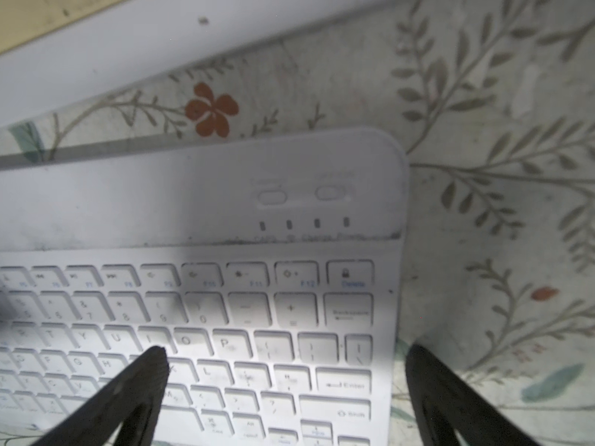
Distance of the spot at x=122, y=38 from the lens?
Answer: Approx. 6.3 centimeters.
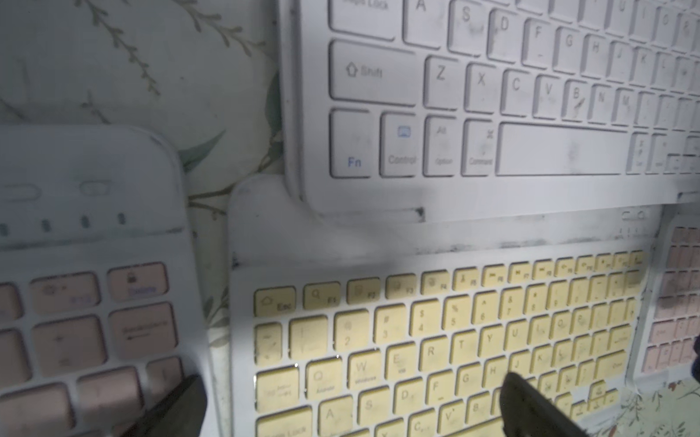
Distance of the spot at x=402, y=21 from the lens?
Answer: Approx. 8.8 centimeters.
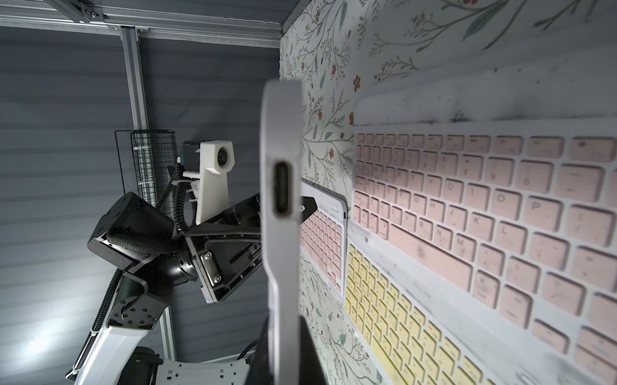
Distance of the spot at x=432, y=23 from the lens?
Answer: Approx. 19.5 centimeters.
